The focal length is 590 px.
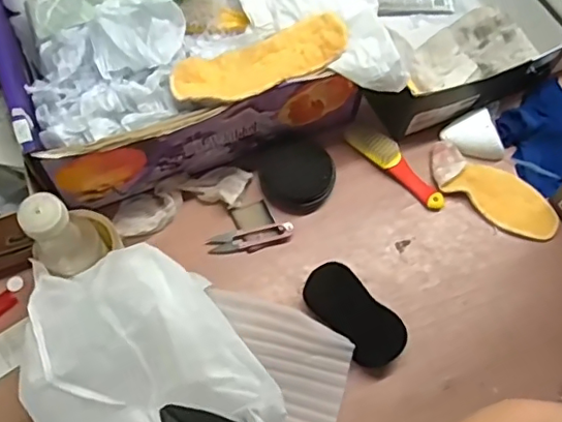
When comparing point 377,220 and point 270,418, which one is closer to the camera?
point 270,418

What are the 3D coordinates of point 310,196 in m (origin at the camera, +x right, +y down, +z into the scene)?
(0.037, -0.019, 0.737)

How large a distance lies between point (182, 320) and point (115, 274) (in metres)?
0.087

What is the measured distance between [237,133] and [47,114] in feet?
0.688

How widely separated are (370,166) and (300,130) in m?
0.104

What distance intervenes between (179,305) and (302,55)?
32.1cm

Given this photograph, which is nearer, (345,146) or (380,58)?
(380,58)

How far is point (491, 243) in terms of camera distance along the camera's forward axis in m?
0.732

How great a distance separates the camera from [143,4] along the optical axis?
664mm

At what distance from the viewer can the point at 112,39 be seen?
0.638m

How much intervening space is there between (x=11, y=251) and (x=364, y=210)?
41.6 cm

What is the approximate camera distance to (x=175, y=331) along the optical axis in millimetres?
471

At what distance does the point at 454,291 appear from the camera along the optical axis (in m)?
0.706

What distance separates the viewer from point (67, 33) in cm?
65.7

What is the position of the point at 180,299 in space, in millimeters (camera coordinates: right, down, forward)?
(-83, 73, 489)

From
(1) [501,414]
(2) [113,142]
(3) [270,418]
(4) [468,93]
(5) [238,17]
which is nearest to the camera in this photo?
(1) [501,414]

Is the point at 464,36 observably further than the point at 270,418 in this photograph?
Yes

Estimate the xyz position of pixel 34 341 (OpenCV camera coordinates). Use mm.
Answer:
(-217, 115, 522)

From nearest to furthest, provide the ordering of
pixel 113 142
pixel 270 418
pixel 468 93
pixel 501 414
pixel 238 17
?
1. pixel 501 414
2. pixel 270 418
3. pixel 113 142
4. pixel 238 17
5. pixel 468 93

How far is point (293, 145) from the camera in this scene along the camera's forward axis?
0.749 meters

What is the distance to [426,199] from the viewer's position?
75.0 centimetres

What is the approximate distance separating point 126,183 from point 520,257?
483 mm

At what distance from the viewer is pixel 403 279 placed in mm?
708
